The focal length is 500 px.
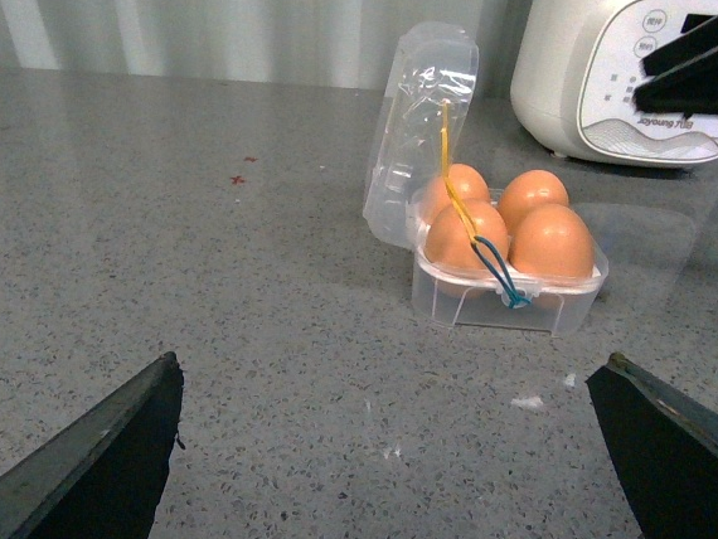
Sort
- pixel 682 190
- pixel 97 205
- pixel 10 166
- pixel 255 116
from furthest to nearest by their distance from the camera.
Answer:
pixel 255 116 → pixel 682 190 → pixel 10 166 → pixel 97 205

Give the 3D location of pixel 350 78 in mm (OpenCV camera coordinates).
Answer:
(-12, -272, 713)

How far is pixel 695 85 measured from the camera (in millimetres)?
222

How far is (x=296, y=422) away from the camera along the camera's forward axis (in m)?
0.21

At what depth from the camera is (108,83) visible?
26.31 inches

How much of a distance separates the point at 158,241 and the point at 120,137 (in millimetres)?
223

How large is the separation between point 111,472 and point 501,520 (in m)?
0.15

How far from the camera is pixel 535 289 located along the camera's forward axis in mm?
250

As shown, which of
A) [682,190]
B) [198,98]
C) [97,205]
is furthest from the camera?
[198,98]

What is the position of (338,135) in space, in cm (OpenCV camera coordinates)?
(-2.2, -14.2, 53.1)

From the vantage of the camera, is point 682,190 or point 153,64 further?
point 153,64

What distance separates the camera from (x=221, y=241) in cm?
32.8

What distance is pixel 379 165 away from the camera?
0.24 meters

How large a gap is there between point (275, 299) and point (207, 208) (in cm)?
12.6

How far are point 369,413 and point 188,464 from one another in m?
0.08

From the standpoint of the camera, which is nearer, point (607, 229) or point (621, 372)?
point (621, 372)

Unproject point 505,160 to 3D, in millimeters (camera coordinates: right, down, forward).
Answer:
(143, -107, 495)

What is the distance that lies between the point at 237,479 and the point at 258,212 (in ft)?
0.72

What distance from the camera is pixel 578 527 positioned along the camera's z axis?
0.590ft

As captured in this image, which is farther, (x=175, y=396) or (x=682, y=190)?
(x=682, y=190)

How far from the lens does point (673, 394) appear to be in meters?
0.09

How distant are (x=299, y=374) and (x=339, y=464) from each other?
0.167 feet

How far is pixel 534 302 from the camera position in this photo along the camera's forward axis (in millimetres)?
257
